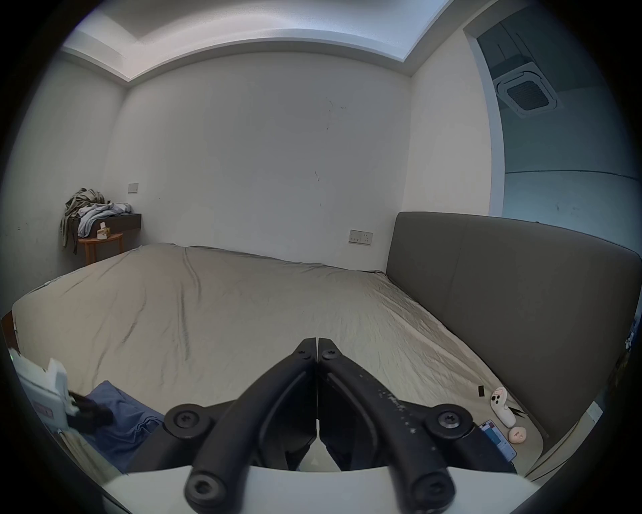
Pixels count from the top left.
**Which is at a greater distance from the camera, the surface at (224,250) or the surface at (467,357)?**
Looks like the surface at (224,250).

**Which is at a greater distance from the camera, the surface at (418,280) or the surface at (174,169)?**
Looks like the surface at (174,169).

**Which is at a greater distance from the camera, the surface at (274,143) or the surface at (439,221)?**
Looks like the surface at (274,143).

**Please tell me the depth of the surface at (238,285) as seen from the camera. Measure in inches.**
The depth is 33.3 inches.

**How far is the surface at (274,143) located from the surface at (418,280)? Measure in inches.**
I get 52.5 inches.

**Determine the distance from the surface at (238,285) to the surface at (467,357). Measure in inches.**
About 39.8 inches.

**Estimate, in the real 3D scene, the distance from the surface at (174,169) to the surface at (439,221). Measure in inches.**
Straight line: 76.5 inches.

